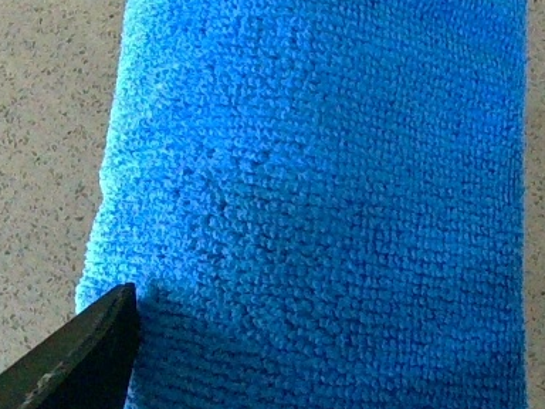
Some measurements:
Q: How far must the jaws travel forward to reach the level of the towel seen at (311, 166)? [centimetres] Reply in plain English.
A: Measured along the approach axis, the fingertips are short of the towel by 0.9 cm.
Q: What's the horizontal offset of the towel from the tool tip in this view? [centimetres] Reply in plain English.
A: The lateral offset of the towel from the gripper fingertips is 0.8 cm to the left.
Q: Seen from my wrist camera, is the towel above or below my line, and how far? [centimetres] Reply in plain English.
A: Aligning the fingers with the towel, as seen in the wrist camera, takes a vertical move of 2.4 cm up.
